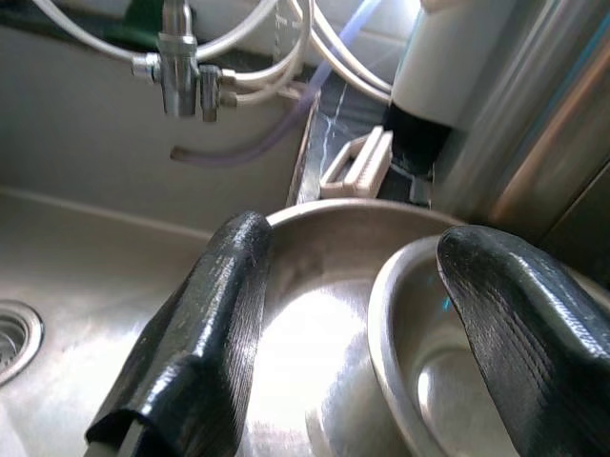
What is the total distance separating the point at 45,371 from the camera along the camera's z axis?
37.3cm

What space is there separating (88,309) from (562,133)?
0.46 m

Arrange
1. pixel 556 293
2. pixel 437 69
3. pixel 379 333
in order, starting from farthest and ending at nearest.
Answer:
pixel 437 69, pixel 379 333, pixel 556 293

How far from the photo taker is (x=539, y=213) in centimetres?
21.2

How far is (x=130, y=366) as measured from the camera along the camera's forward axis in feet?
0.18

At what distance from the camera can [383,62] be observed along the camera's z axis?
0.39 metres

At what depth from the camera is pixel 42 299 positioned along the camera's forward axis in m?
0.42

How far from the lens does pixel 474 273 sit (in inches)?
3.23

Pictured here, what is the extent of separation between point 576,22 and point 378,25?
0.758 feet

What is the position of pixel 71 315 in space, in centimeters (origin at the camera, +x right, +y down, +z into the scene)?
(-25.5, 10.0, 41.6)

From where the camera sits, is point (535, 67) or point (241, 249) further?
point (535, 67)

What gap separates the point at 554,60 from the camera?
17.9cm

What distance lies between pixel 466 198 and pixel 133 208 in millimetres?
424

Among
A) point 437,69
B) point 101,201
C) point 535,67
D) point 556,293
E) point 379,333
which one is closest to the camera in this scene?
point 556,293

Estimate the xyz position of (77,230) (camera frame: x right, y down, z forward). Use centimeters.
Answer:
(-29.3, 0.9, 49.2)

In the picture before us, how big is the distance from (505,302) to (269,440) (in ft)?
0.31

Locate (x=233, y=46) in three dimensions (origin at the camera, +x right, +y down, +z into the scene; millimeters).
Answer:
(-69, -174, 373)

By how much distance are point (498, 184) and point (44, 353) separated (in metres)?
0.43

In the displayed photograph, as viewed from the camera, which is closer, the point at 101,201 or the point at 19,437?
the point at 19,437

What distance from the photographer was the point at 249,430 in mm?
129

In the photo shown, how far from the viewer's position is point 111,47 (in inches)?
14.20

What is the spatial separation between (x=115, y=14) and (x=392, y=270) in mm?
398

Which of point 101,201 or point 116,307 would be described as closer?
point 116,307
